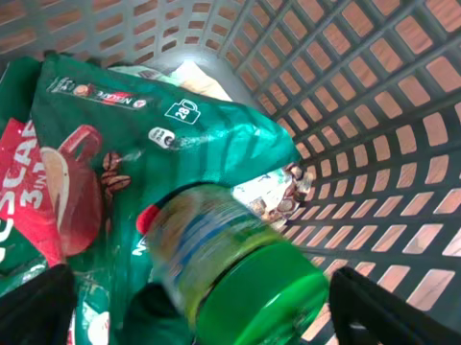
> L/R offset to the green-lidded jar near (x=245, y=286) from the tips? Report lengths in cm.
right 1.4 centimetres
